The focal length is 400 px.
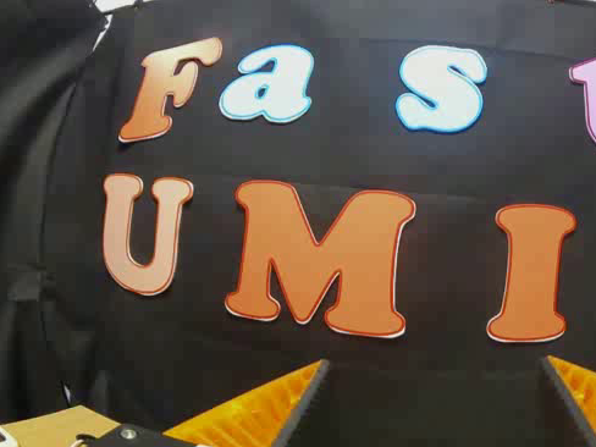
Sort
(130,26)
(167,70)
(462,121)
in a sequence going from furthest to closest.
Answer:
(130,26), (167,70), (462,121)

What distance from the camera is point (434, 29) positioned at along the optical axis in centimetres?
83.2

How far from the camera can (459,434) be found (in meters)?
0.650

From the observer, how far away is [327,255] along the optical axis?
2.595 feet

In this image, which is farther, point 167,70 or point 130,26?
point 130,26

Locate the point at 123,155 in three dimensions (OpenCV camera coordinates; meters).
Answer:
(-0.508, -0.199, 1.048)

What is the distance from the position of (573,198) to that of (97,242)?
1.194 meters

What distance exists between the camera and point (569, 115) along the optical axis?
0.690 meters

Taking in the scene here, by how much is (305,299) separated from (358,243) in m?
0.167

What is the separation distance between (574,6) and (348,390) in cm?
122.8

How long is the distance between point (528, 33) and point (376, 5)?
1.333 ft

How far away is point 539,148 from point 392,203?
1.111ft

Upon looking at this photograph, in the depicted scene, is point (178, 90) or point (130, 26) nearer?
point (178, 90)

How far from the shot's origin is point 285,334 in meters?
0.799

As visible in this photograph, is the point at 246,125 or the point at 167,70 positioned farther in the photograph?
the point at 167,70

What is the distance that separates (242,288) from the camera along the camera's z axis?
2.759 feet

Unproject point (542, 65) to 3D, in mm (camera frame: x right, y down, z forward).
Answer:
(539, -428, 729)

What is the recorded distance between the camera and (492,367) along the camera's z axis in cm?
65.5

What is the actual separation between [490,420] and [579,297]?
0.340m

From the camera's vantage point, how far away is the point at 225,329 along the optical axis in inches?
33.40

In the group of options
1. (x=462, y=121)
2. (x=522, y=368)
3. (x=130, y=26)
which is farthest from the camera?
(x=130, y=26)

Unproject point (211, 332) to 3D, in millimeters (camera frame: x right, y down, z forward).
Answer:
(-207, 273, 859)

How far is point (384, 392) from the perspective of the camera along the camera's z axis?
0.712 meters
